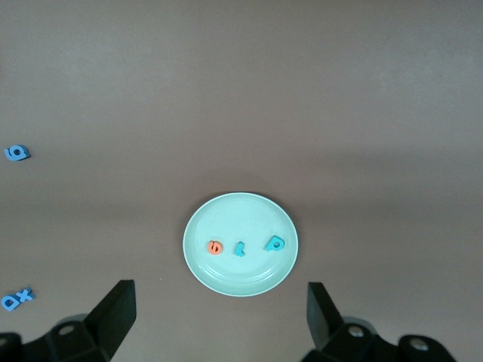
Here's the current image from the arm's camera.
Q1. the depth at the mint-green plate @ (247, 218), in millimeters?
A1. 508mm

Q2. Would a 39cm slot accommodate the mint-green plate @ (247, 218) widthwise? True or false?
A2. true

